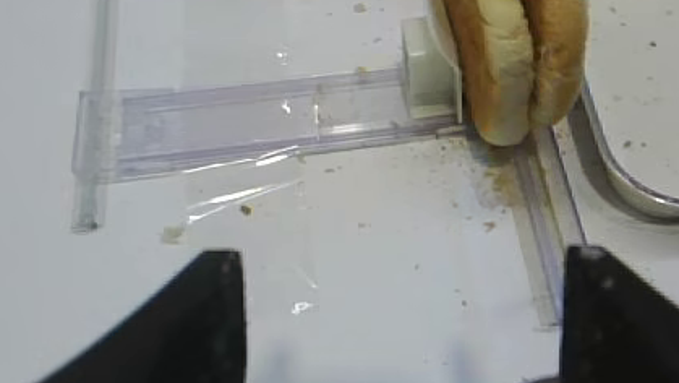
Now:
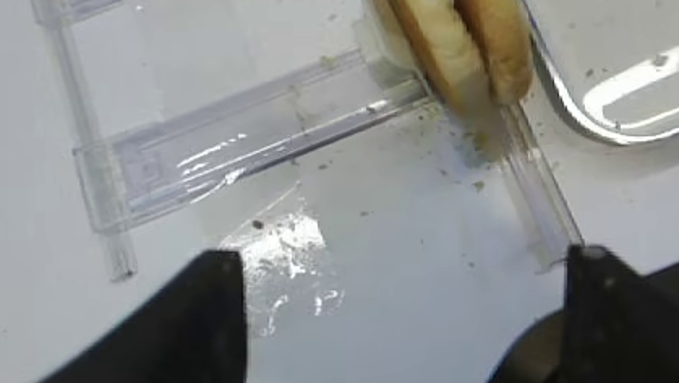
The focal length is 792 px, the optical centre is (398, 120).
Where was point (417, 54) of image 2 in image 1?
[461, 58]
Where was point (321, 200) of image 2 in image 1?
[320, 202]
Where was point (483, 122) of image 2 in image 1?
[508, 167]
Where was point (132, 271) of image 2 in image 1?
[96, 224]
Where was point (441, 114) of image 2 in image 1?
[465, 149]
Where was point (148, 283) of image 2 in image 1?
[110, 240]
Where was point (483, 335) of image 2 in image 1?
[462, 382]
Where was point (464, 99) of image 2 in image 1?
[503, 97]
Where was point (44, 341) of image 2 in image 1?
out of view
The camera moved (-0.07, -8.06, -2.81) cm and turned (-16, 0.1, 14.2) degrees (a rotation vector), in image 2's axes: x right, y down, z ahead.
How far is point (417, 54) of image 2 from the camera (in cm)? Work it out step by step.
Match in image 1: (461, 58)
Lens distortion: small
Without the rotation = (461, 58) rotated by (16, -0.1, -14.2) degrees = (417, -188)
Parallax in y = -188 - 54 = -242 px
Pixels from centre = -188 - 120 = -308 px
Depth = (focal length * move down - pixels from centre * move ahead) / parallax = (792 * (-8.06) - (-308) * (-2.81)) / (-242) = (-6383.52 - 865.48) / (-242) = -7249 / (-242) = 30.0 cm
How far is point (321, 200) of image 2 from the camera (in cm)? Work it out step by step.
Match in image 1: (320, 202)
Lens distortion: small
Without the rotation = (320, 202) rotated by (16, -0.1, -14.2) degrees = (313, -2)
Parallax in y = -2 - 200 = -202 px
Pixels from centre = -2 - 120 = -122 px
Depth = (focal length * move down - pixels from centre * move ahead) / parallax = (792 * (-8.06) - (-122) * (-2.81)) / (-202) = (-6383.52 - 342.82) / (-202) = -6726.34 / (-202) = 33.3 cm
